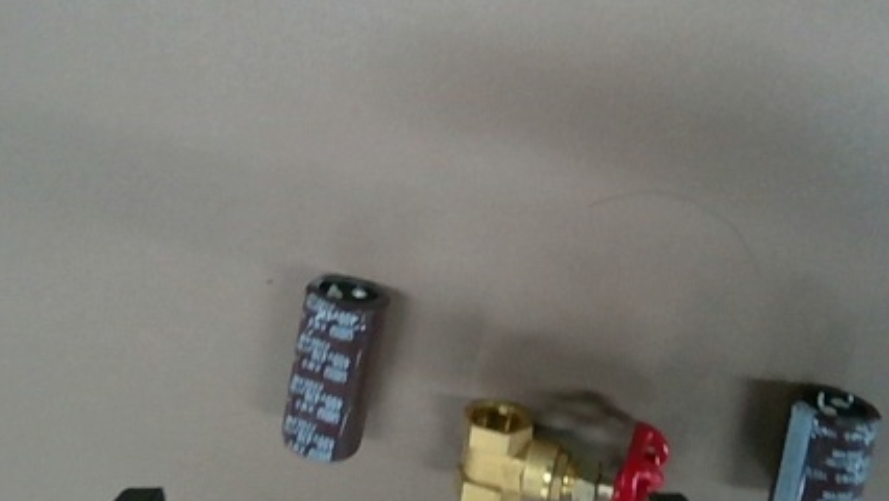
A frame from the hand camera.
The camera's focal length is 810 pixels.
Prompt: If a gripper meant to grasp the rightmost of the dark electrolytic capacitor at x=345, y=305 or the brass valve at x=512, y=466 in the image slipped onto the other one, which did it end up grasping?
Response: The dark electrolytic capacitor.

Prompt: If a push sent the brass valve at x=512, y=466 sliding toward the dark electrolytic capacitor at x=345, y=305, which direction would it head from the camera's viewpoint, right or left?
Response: Left.

